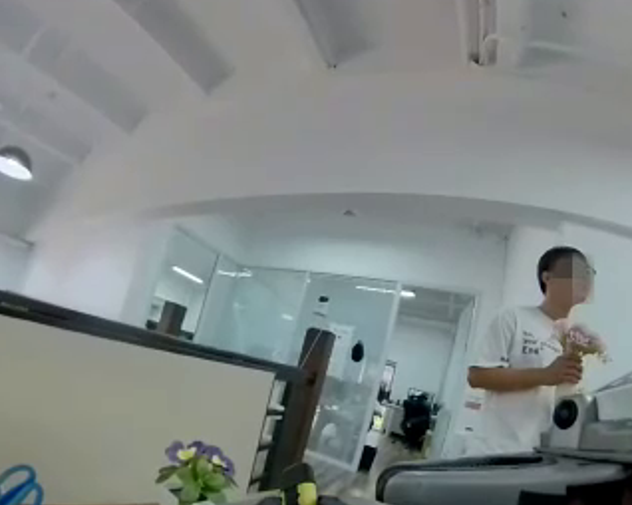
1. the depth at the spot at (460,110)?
~1.941m
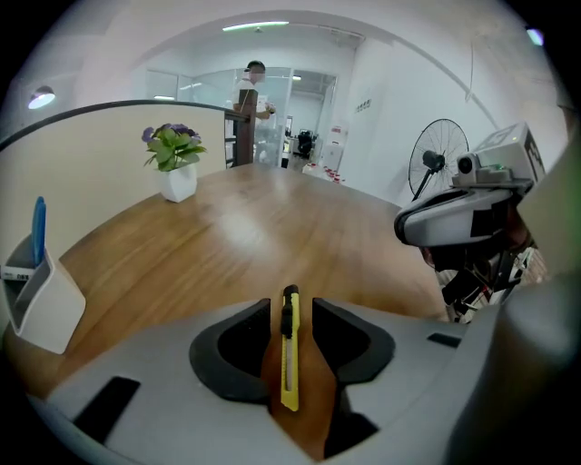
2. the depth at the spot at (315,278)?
~0.147m
